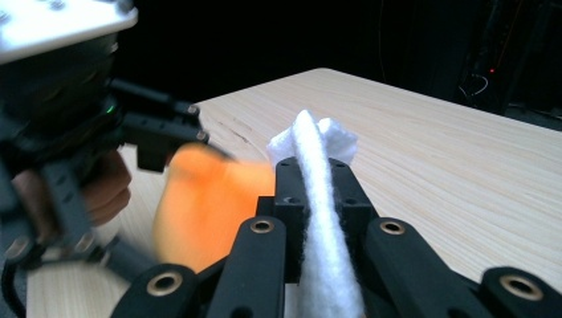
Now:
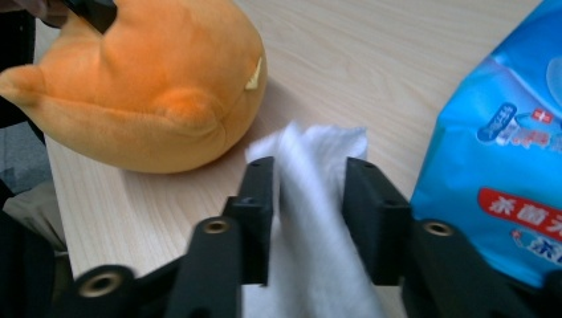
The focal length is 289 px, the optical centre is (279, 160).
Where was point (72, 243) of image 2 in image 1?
out of view
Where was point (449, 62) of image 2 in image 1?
hidden
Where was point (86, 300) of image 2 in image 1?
on the gripper
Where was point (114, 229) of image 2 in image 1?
out of view
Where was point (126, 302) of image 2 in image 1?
on the gripper
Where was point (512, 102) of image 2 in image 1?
out of view
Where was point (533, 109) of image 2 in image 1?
out of view
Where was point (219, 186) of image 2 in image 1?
out of view
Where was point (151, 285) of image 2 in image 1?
on the gripper
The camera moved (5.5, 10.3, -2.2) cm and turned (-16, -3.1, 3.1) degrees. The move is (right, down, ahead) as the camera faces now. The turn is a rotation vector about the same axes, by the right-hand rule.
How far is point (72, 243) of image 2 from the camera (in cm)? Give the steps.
In image 1: out of view, so can't triangulate
Depth by eye: about 17.2 cm
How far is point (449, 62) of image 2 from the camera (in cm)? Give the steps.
In image 1: hidden, so can't triangulate
Depth by eye: about 23.6 cm
